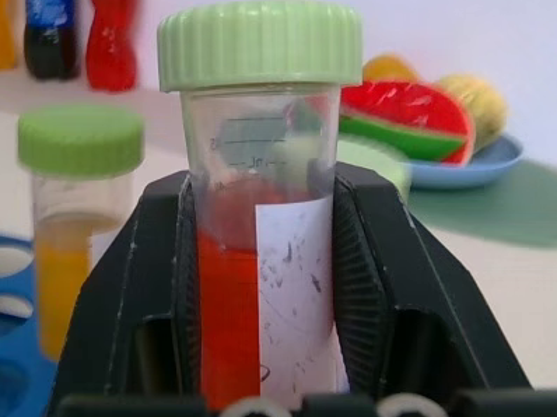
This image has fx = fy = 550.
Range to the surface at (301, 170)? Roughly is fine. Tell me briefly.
In camera coordinates, the surface at (301, 170) has a depth of 3 in.

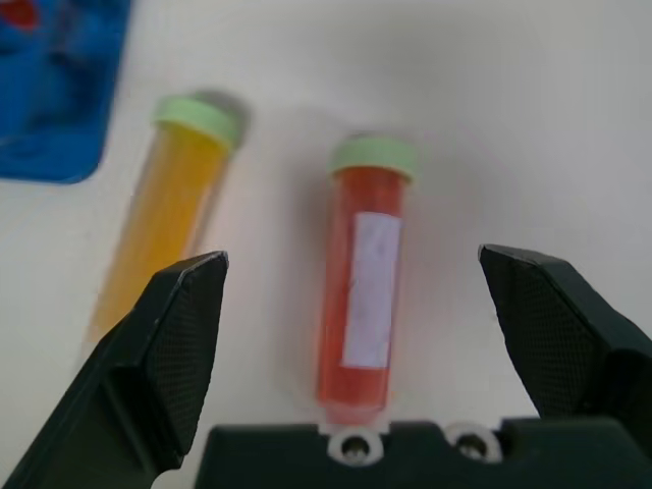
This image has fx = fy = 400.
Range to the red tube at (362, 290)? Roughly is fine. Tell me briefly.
In camera coordinates, the red tube at (362, 290) has a depth of 6 in.

